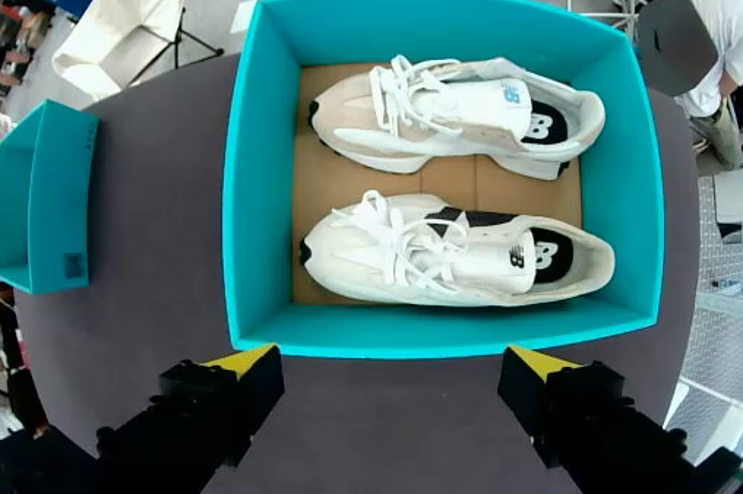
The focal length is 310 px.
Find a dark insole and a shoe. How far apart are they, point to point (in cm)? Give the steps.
Dark insole: at (549, 123), depth ≈ 28.5 cm
Shoe: at (416, 250), depth ≈ 25.3 cm
Gap across the image ≈ 20.0 cm
Depth gap = 28.5 - 25.3 = 3.2 cm
Straight-line distance = sqrt(gap across the image^2 + depth gap^2) = sqrt(20.0^2 + 3.2^2) = 20.3 cm
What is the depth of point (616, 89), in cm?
23.9
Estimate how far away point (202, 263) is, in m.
0.337
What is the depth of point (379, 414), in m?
0.342
